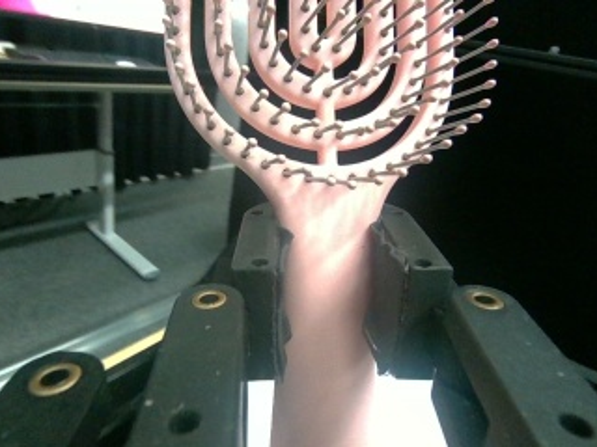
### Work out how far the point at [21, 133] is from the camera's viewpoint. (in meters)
1.45

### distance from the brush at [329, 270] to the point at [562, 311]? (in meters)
0.91

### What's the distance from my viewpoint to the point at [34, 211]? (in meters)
1.75

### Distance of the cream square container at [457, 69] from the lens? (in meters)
Not in frame

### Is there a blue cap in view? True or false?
False

